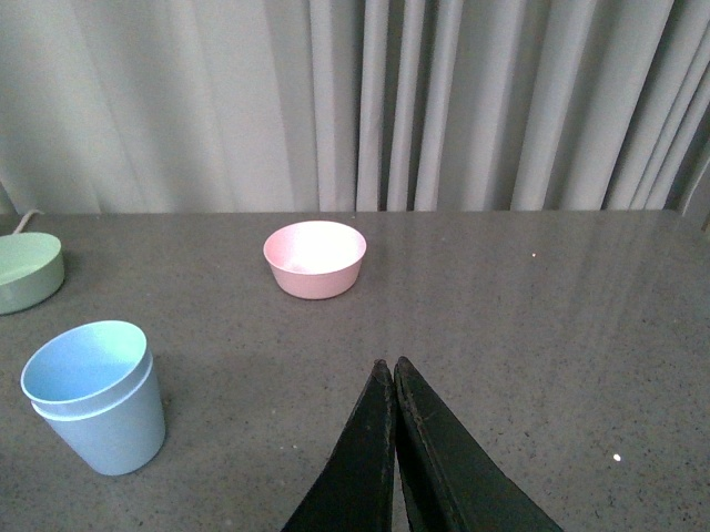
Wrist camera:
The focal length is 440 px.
(1) Say whether the green bowl at (30, 255) appears up or down from the cup at (90, 381) in the image.
Solution: up
(2) In the image, is the cup at (90, 381) down or up with respect to the pink bowl at (314, 257)?
Solution: down
(3) Is the pink bowl at (314, 257) supposed to come closer to the camera or go farther from the camera to get to the cup at (90, 381)?
Solution: closer
(4) Compared with the green bowl at (30, 255), is the pink bowl at (314, 257) further right or left in the photo?
Solution: right
(5) Is the pink bowl at (314, 257) to the right of the cup at (90, 381) or to the left of it, in the image?
Solution: right
(6) To get the cup at (90, 381) over to the green bowl at (30, 255), would it have to move closer to the camera or farther from the camera?
Solution: farther
